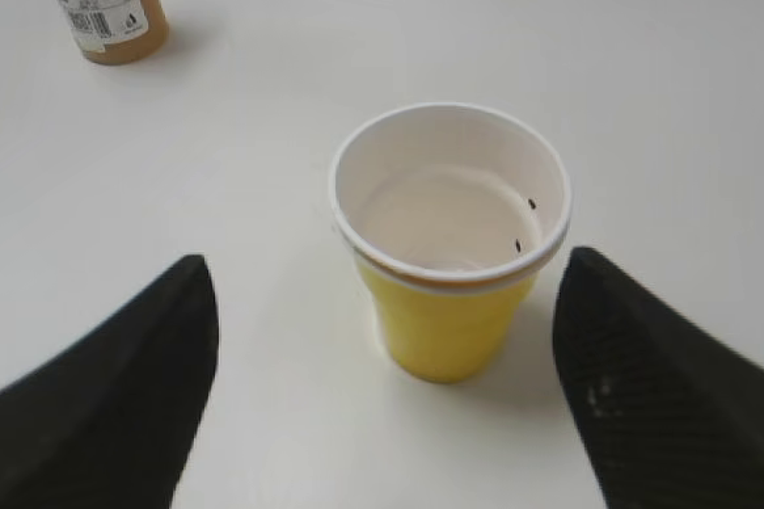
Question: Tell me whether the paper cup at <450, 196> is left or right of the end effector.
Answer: right

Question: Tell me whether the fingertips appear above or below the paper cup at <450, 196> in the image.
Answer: below

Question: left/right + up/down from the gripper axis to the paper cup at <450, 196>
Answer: 2.3cm right, then 2.9cm down

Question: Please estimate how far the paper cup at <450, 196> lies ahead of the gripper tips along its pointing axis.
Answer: 10.4cm

